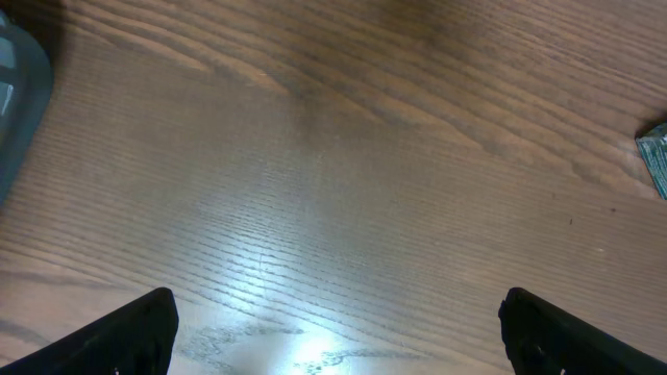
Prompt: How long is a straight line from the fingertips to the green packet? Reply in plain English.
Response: Straight-line range from the fingertips to the green packet: 330 mm.

